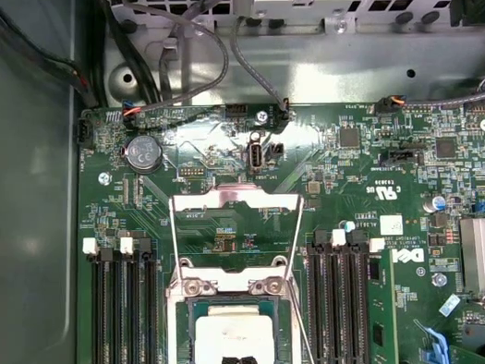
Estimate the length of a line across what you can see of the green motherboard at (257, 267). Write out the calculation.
Physical span ≈ 22.7 cm
Endpoints: (77, 267), (465, 269)
Span in the image = √((465 − 77)² + (269 − 267)²) = 388 px
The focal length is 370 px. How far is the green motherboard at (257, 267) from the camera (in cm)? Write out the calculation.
Depth = focal length × physical span / span in the image = 370 × 22.7 / 388 = 21.6 cm
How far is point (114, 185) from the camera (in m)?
0.22
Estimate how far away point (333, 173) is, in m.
0.22
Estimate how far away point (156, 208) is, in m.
0.22
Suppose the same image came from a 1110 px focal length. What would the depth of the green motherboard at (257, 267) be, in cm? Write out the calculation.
Depth = focal length × physical span / span in the image = 1110 × 22.7 / 388 = 64.9 cm
